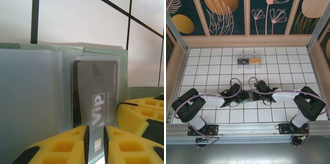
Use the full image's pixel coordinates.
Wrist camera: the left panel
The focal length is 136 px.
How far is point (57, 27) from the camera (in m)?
0.09
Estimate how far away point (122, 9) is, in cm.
13.7
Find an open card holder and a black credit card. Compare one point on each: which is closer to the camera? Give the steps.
Open card holder: pixel (123, 79), depth ~ 14.1 cm
Black credit card: pixel (95, 85), depth ~ 11.2 cm
Comparison: 11.2 < 14.1
Answer: black credit card
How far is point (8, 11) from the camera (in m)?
0.07
